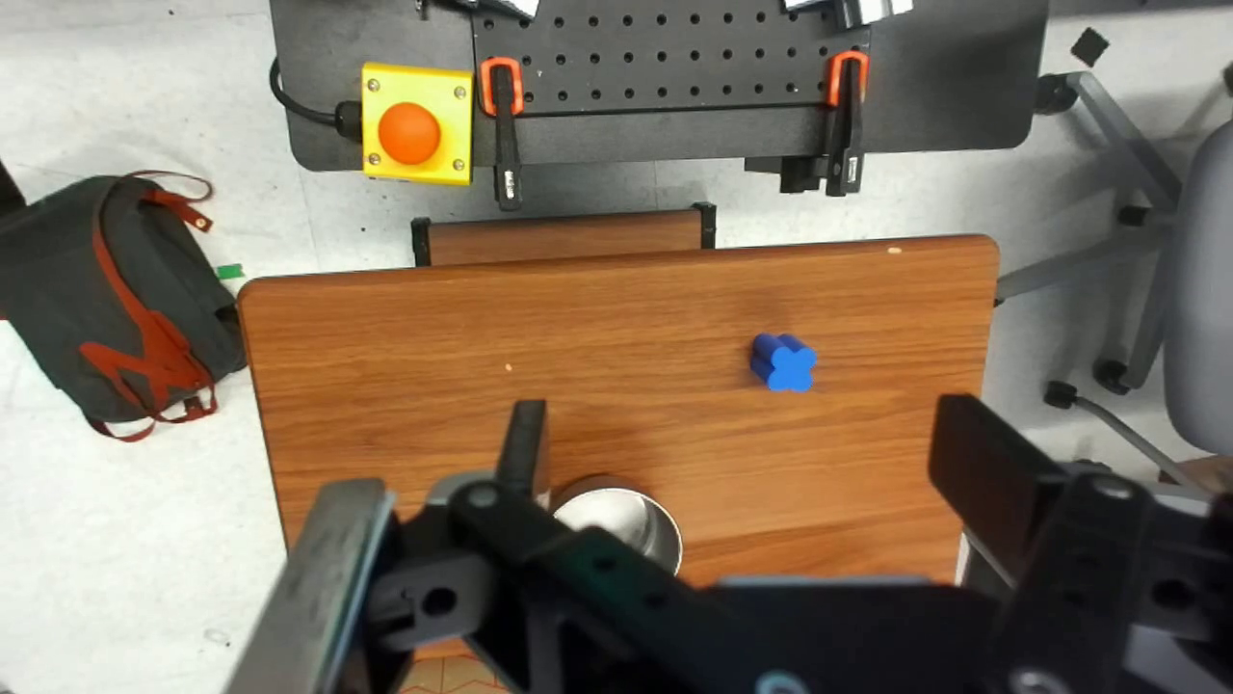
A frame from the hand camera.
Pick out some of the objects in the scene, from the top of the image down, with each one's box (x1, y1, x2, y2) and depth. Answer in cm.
- black perforated metal plate: [472, 0, 869, 117], 49.9 cm
- black and orange clamp: [825, 50, 869, 197], 52.1 cm
- black and orange clamp: [480, 57, 524, 211], 48.9 cm
- yellow emergency stop box: [360, 63, 474, 185], 48.3 cm
- gray office chair: [997, 72, 1233, 484], 96.8 cm
- dark gray backpack: [0, 167, 246, 441], 106.9 cm
- blue plastic block: [750, 334, 817, 392], 51.9 cm

